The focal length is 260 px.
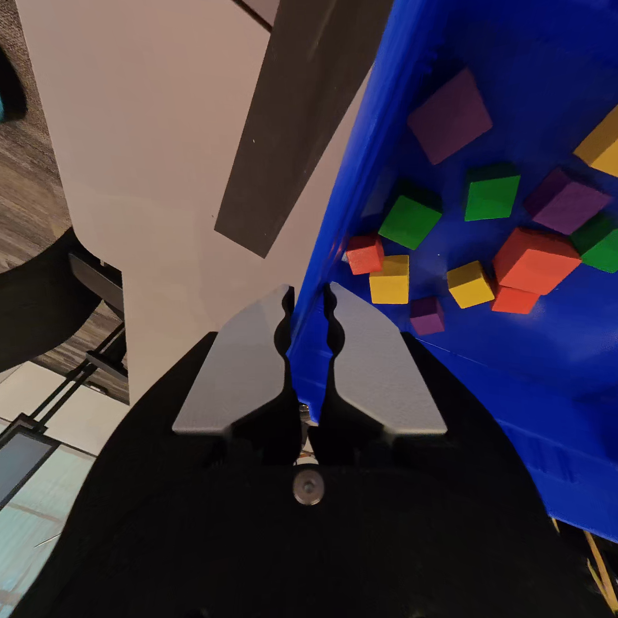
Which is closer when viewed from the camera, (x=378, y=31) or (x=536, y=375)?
(x=378, y=31)

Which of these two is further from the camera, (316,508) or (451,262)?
(451,262)

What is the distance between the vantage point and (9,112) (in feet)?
3.094

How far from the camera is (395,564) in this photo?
0.132 feet

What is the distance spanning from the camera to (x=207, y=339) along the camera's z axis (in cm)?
9.0

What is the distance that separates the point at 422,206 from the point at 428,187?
18 mm

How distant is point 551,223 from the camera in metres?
0.126

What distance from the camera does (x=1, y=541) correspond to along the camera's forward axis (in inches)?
113.71

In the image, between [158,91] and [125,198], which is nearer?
[158,91]

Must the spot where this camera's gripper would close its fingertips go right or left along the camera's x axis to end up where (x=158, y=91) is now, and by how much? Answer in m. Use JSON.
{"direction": "left", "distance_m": 0.091}

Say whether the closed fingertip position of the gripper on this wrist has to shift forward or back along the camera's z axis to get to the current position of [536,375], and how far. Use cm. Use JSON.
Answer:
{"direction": "forward", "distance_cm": 7.4}

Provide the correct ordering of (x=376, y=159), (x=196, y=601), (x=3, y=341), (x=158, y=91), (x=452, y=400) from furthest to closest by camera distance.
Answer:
1. (x=3, y=341)
2. (x=158, y=91)
3. (x=376, y=159)
4. (x=452, y=400)
5. (x=196, y=601)

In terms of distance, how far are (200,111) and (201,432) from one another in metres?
0.181

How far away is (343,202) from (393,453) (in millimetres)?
70

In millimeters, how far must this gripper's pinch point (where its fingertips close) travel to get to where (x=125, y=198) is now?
196

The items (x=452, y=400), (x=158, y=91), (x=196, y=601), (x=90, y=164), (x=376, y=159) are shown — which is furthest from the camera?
(x=90, y=164)

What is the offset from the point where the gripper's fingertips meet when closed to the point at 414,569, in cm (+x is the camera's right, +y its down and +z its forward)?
(1.5, 5.0, -10.3)

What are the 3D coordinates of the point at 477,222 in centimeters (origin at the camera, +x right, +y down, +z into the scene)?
(9.6, -4.9, 14.8)

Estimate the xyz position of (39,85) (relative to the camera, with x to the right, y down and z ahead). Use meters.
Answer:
(-0.180, -0.149, 0.173)

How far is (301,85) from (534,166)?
0.122 metres

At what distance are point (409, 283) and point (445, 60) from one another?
11.2 cm

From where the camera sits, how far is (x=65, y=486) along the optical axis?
3290mm

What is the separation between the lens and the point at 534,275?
13.8cm

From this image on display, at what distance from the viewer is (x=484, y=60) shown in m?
0.105

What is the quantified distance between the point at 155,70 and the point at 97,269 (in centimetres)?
49.2

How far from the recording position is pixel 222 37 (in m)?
0.130

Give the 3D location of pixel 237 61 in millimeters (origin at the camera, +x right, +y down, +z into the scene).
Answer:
(-37, -129, 135)
